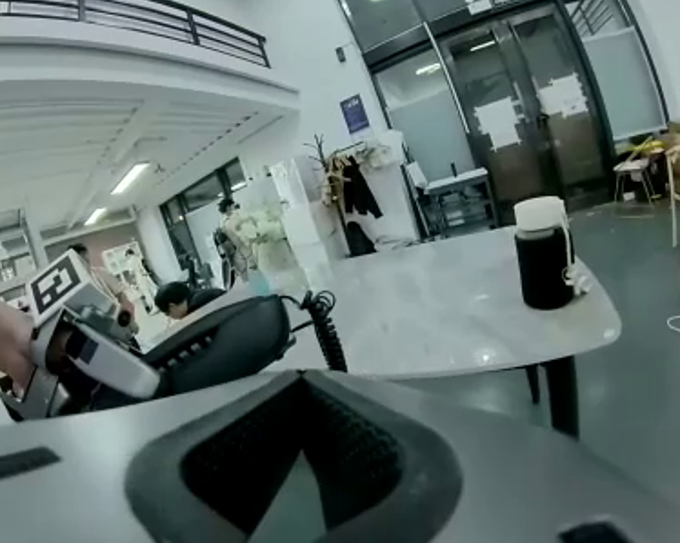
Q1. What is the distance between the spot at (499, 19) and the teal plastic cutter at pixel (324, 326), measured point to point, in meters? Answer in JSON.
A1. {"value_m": null}

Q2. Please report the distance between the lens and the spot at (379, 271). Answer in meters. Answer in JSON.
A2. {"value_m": 0.81}

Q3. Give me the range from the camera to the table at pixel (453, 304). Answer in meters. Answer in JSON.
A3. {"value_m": 0.49}

